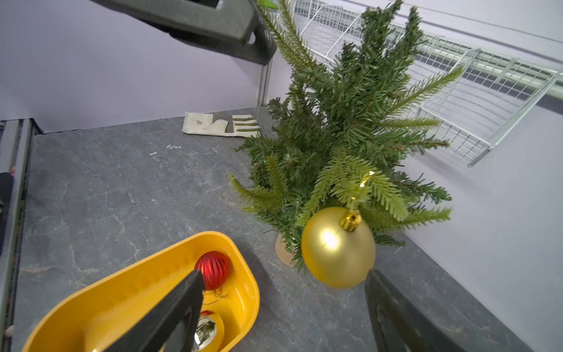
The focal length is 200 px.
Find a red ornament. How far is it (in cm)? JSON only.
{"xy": [214, 265], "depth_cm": 32.1}
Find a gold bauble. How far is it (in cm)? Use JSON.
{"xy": [339, 252], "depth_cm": 13.3}
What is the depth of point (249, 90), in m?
0.864
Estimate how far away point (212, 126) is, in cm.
68.9
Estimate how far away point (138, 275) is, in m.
0.300
